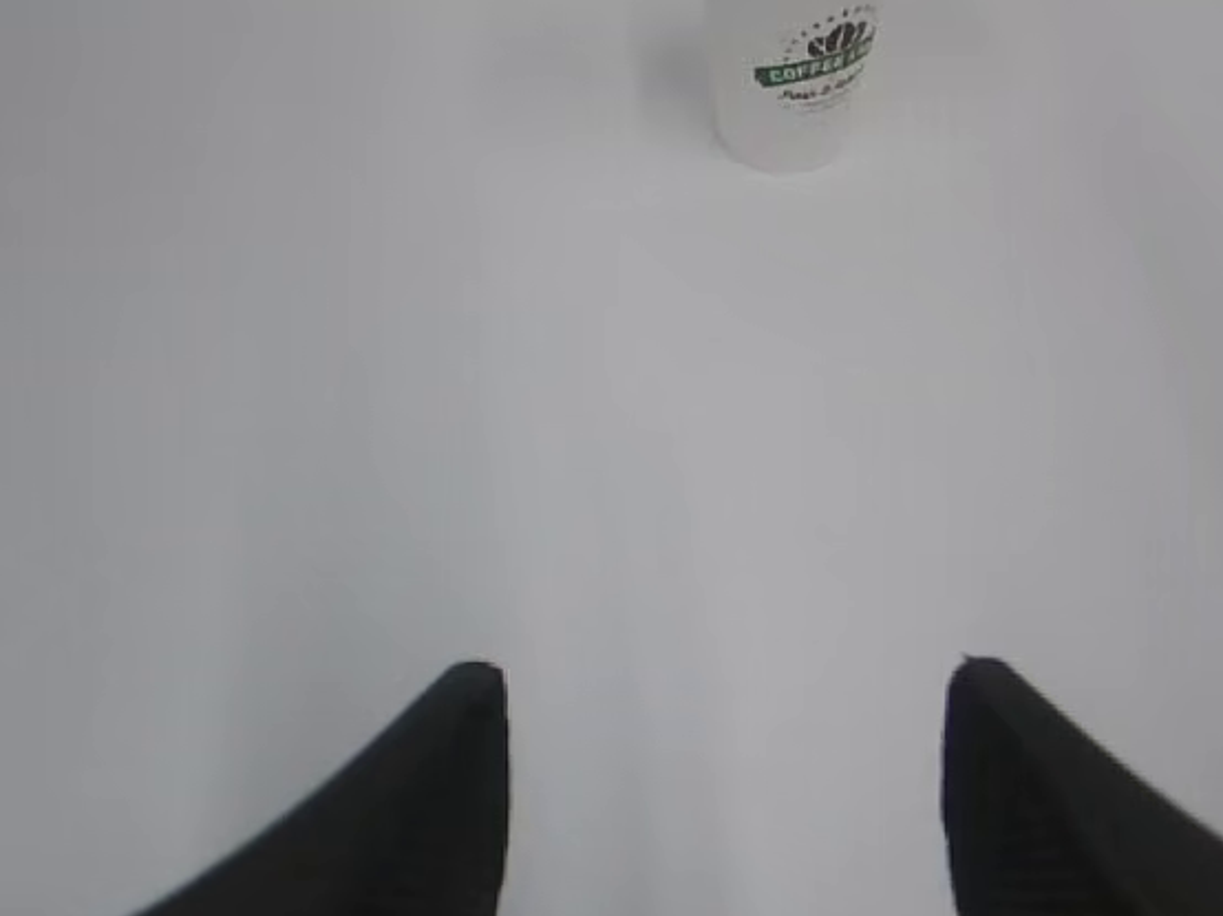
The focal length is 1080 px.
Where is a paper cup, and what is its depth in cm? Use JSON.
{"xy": [791, 27], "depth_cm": 40.7}
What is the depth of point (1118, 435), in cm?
41.3
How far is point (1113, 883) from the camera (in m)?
0.077
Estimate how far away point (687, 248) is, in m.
0.462
